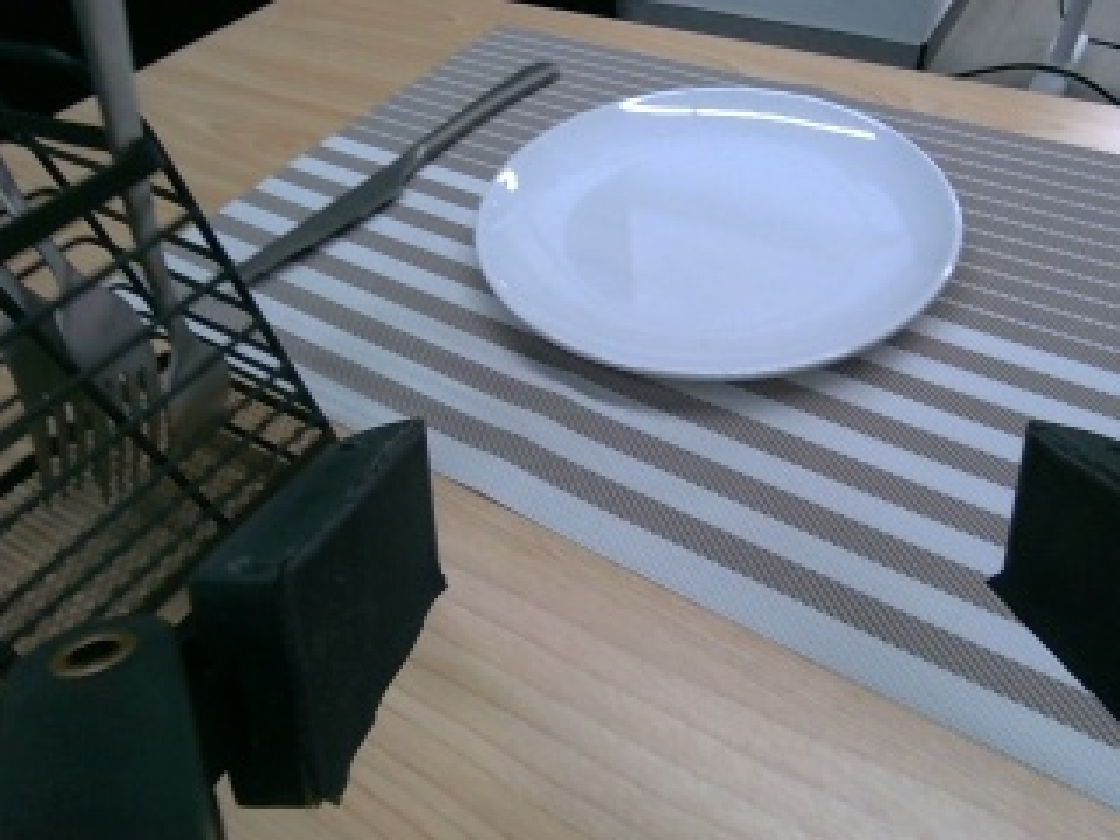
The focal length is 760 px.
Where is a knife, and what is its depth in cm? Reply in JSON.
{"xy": [372, 194], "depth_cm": 36.6}
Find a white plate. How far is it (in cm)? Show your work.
Location: (719, 236)
Endpoints: (477, 234), (960, 234)
Apparent size = 960 − 477 = 483 px
Physical size ≈ 19.6 cm
Depth = focal length × physical size ÷ apparent size = 760 × 19.6 ÷ 483 = 30.8 cm
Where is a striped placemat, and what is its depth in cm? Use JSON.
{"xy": [799, 495], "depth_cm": 24.6}
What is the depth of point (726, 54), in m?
0.450
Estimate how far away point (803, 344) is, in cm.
27.4
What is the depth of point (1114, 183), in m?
0.344
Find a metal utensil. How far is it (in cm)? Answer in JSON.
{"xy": [187, 383], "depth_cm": 20.4}
